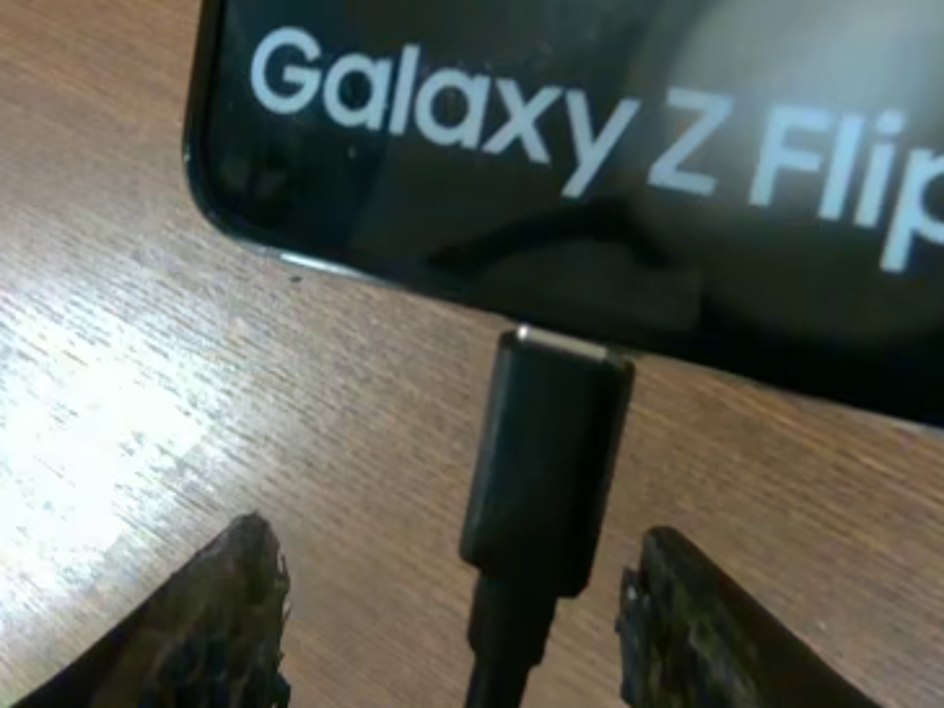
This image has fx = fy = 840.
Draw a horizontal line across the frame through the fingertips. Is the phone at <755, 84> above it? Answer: Yes.
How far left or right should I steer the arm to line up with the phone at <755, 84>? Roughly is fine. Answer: It comes to 2 centimetres to the right.
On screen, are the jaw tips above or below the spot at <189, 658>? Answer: In the photo, the jaw tips are above the spot at <189, 658>.
